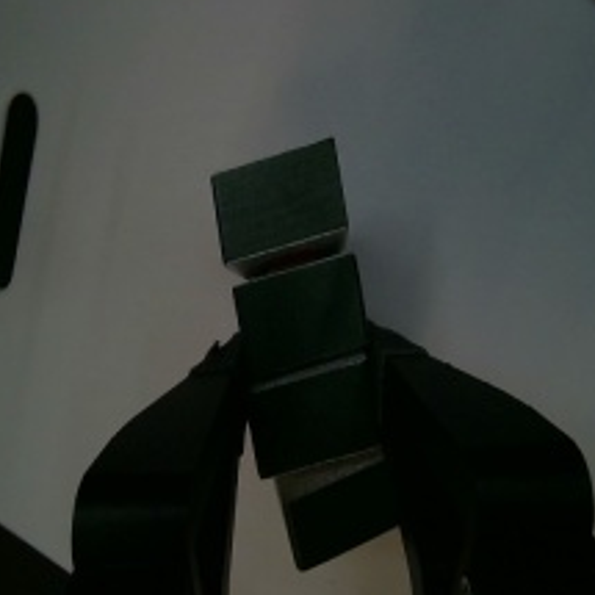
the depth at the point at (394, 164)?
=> ~19.7 cm.
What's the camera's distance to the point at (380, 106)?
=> ~19.8 cm.
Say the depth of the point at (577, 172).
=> ~18.1 cm.
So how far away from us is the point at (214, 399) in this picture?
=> ~9.7 cm.
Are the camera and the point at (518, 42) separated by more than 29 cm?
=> No.
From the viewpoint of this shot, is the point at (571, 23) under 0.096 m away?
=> No.
